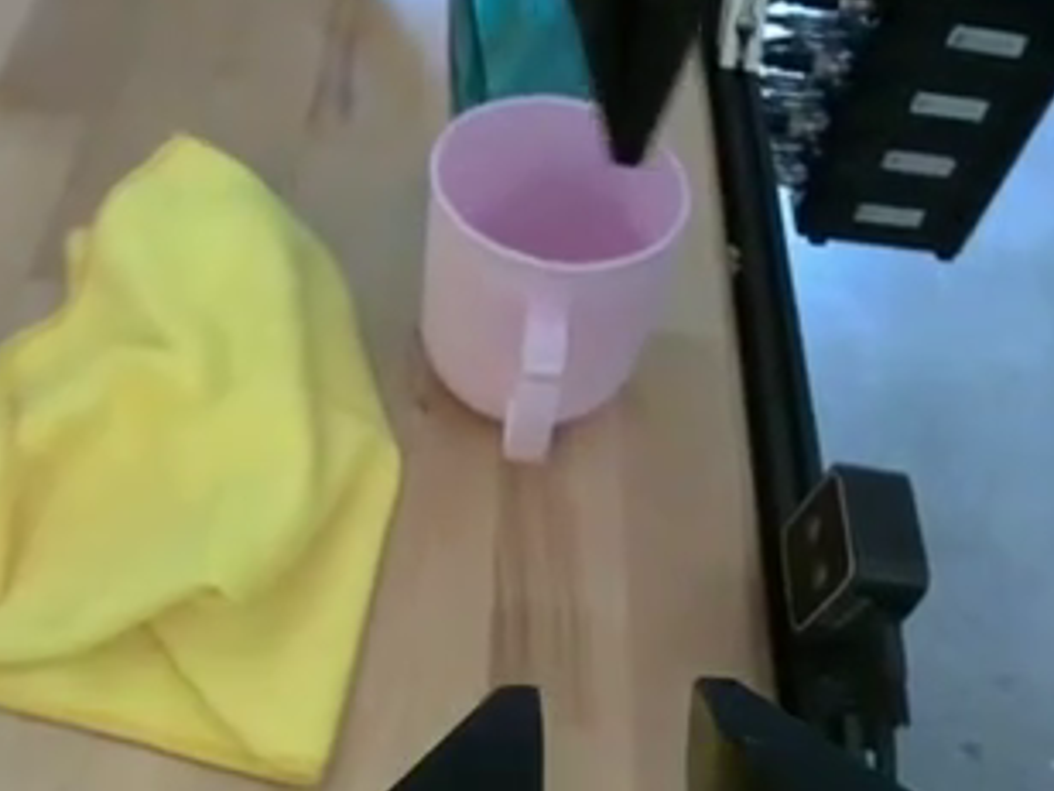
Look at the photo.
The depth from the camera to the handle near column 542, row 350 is 35 centimetres.
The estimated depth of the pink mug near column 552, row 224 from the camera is 41 centimetres.
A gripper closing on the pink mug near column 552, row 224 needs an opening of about 8 centimetres.
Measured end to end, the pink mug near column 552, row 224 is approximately 13 centimetres.
